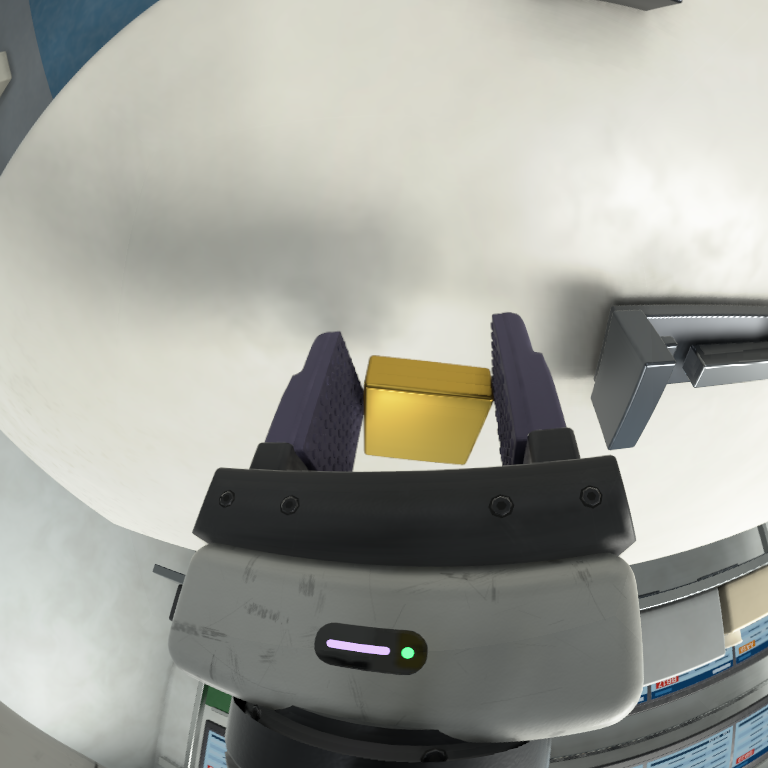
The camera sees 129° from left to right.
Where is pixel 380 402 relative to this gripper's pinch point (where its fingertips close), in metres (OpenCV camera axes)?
(-0.016, 0.016, 0.001)

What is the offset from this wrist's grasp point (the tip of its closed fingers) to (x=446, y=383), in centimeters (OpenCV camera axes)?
(0.9, 0.9, -0.3)

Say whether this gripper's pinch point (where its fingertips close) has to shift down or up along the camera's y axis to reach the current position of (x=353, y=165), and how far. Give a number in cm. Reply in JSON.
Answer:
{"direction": "up", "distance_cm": 8.9}

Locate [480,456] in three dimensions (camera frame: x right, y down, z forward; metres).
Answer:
(0.084, 0.063, 0.284)

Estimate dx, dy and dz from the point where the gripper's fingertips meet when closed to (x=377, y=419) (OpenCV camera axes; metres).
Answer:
(-0.017, 0.023, 0.009)

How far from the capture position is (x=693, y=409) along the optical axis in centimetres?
21.2

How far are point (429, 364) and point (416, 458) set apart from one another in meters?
0.049

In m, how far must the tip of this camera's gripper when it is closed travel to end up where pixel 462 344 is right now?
0.079

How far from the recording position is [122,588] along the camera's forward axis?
1.941m

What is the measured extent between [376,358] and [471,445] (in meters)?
0.057

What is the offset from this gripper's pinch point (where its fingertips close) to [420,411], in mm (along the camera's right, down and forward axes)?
(0, 20, 2)

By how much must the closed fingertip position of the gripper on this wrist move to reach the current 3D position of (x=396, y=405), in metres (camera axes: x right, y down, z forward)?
(-0.010, 0.017, 0.001)

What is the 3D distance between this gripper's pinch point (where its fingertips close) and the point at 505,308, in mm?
78

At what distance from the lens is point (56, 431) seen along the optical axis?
0.420 metres

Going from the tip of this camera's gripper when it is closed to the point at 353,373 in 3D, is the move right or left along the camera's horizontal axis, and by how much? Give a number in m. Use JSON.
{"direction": "left", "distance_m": 0.027}

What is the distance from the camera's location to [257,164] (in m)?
0.133

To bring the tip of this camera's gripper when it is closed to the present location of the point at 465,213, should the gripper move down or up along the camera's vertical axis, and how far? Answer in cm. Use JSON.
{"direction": "up", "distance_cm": 7.1}

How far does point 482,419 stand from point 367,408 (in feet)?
0.151

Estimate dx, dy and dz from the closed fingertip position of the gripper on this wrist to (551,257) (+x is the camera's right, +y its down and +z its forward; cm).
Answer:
(7.1, -5.5, 2.1)

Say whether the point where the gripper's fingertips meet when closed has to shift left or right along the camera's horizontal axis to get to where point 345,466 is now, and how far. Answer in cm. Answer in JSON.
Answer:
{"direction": "left", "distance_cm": 2.8}
